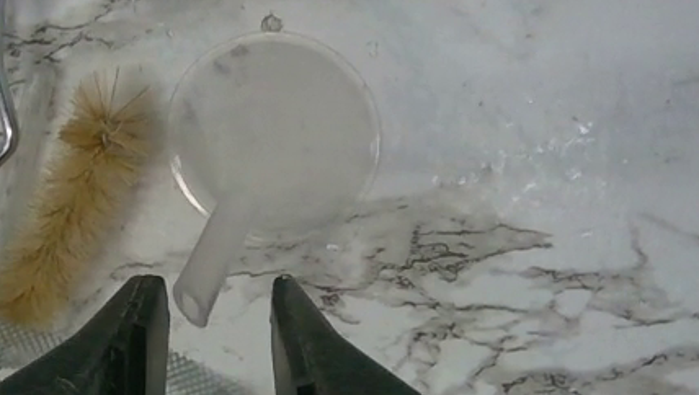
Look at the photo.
**Find the distance between pixel (476, 394) and the camera.**
~23.5cm

**Distance of pixel (516, 209) from the lens?**
~21.3cm

**Please determine how far apart pixel (516, 209) and pixel (118, 43) are.**
~12.5cm

**Is pixel (593, 302) less than 11cm away from where the picture was taken?**
no

**Distance of pixel (476, 394) relative to pixel (502, 229)?**
~5.8cm

